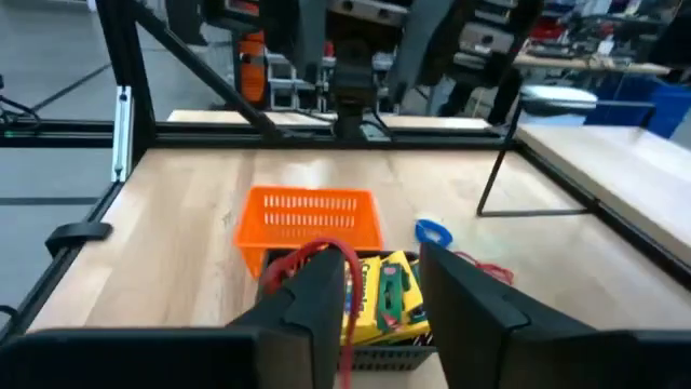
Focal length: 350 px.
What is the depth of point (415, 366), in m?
0.300
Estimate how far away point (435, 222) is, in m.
0.506
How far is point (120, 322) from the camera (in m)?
0.322
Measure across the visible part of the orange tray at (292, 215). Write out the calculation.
Physical span ≈ 16.7 cm
Edges: (234, 237), (374, 205)
Span in the image = √((374 − 234)² + (237 − 205)²) = 144 px
